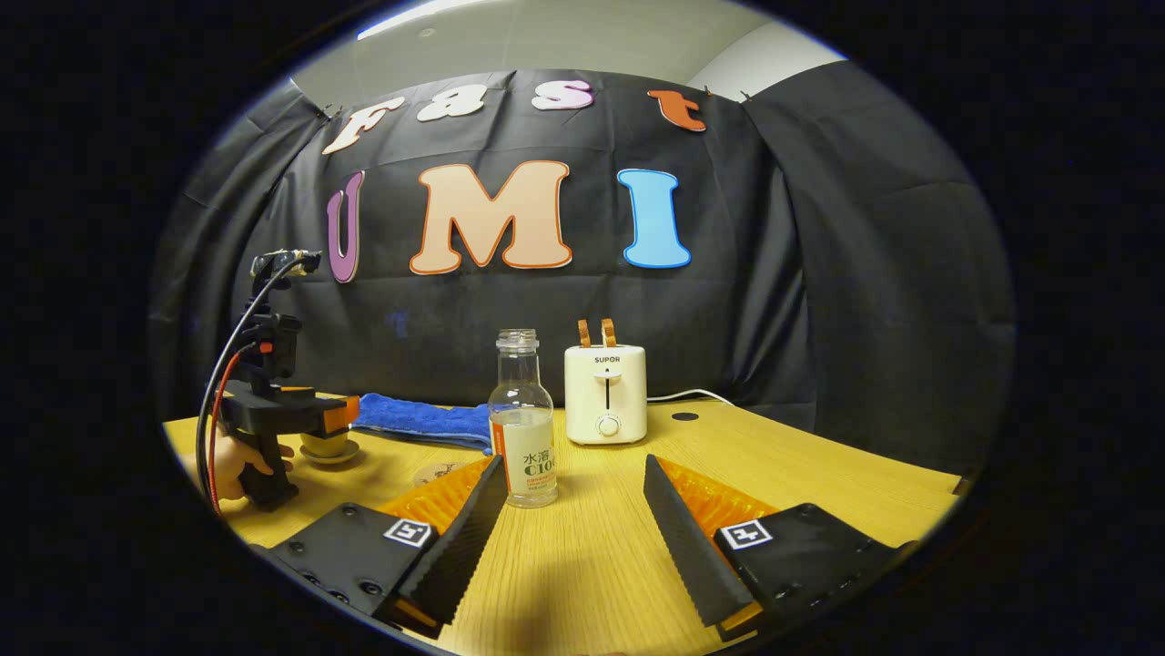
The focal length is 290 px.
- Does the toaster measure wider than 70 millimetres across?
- yes
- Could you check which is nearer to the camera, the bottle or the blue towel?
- The bottle, it seems.
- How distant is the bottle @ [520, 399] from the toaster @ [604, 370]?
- approx 195 millimetres
